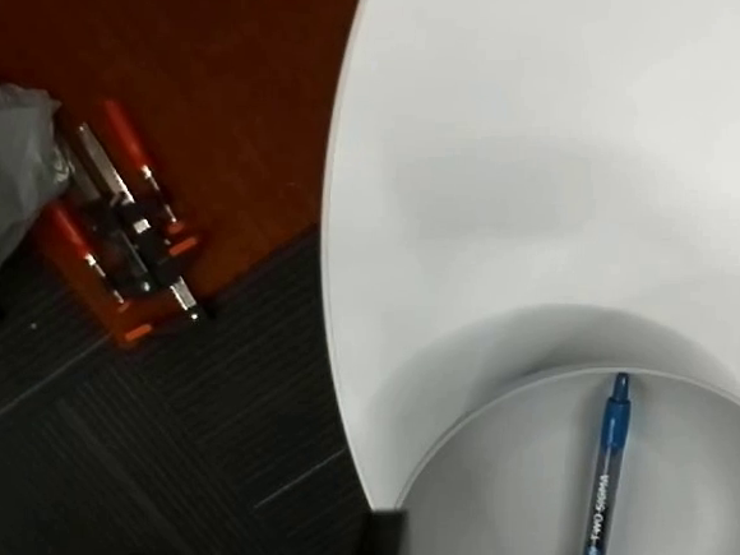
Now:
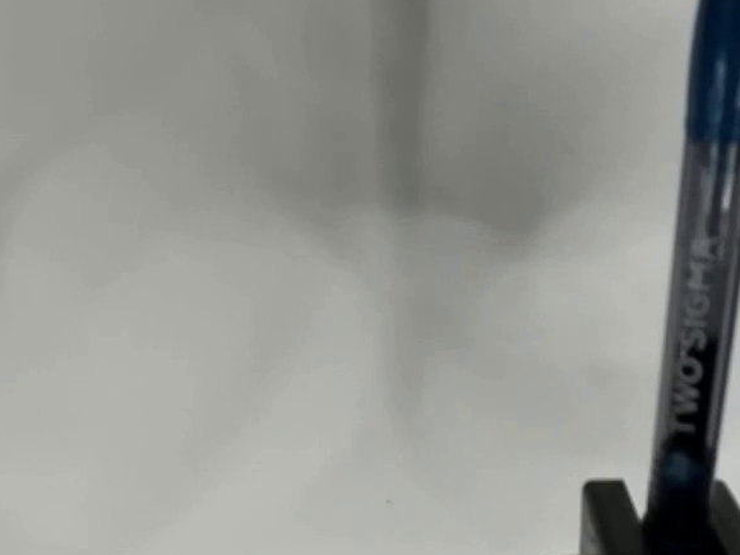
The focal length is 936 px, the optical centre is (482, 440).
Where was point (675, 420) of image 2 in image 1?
moved
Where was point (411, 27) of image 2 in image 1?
out of view
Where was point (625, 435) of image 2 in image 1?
out of view
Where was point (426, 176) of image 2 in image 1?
out of view
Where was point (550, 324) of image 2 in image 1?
out of view
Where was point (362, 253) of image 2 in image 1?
out of view
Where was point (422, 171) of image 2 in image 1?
out of view
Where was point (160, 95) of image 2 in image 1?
out of view
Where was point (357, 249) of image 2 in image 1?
out of view
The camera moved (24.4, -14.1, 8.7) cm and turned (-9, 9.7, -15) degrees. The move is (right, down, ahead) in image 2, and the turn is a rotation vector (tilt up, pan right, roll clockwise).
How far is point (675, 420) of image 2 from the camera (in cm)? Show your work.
Match in image 1: it moved, so can't triangulate
Estimated depth ≈ 14.6 cm
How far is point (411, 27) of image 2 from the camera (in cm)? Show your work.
Match in image 1: out of view, so can't triangulate
Estimated depth ≈ 22.9 cm
